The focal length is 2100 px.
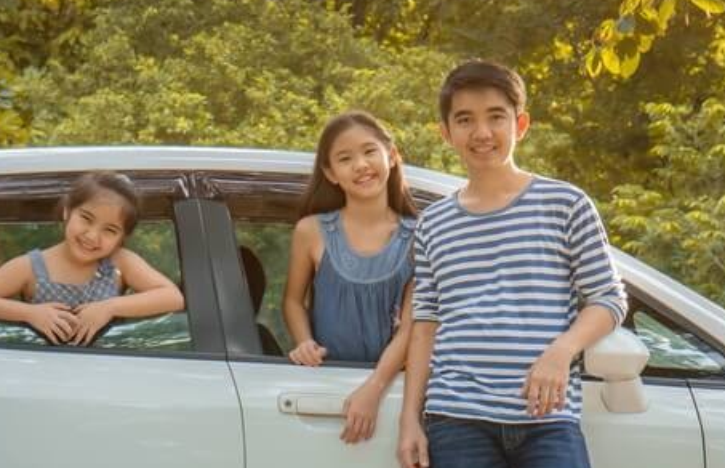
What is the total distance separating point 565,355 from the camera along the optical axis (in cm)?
522

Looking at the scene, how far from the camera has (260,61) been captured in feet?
64.2

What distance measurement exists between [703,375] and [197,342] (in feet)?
4.49

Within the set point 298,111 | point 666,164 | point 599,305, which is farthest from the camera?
point 666,164

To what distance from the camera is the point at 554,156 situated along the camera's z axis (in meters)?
24.7

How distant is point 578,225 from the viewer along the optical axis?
5373 millimetres

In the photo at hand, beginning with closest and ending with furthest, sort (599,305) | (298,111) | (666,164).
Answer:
(599,305), (298,111), (666,164)

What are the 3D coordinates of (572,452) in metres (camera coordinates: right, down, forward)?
(0.53, 0.55, 5.31)

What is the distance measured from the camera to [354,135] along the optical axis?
5638mm

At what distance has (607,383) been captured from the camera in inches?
217

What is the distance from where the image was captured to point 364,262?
224 inches

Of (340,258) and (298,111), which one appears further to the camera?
(298,111)

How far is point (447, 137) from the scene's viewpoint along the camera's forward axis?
5712mm

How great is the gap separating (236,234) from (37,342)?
632 mm

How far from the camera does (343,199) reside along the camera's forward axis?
576cm

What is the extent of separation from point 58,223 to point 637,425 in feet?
5.47

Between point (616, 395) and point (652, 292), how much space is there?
401 millimetres

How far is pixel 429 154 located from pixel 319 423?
34.7ft

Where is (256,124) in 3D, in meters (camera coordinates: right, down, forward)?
(-0.86, -0.89, 17.07)

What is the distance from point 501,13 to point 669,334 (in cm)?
1905

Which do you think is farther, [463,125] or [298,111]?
[298,111]

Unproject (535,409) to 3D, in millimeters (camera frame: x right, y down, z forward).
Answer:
(431, 437, 5238)

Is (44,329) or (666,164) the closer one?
(44,329)
